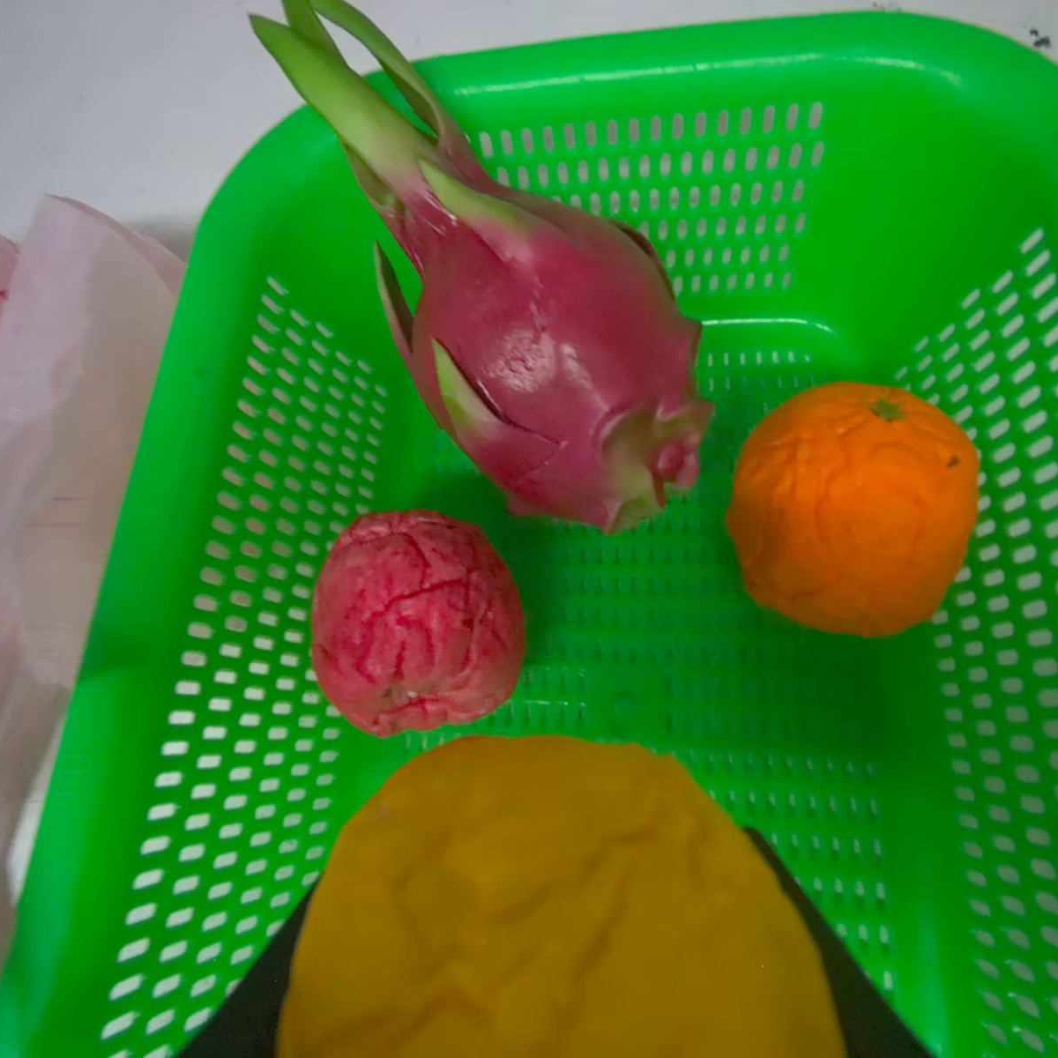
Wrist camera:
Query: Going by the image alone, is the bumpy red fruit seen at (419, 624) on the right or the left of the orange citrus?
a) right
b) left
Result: b
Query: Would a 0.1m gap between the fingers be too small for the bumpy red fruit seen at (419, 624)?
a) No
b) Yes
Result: a
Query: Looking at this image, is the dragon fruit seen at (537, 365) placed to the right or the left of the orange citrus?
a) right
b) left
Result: b
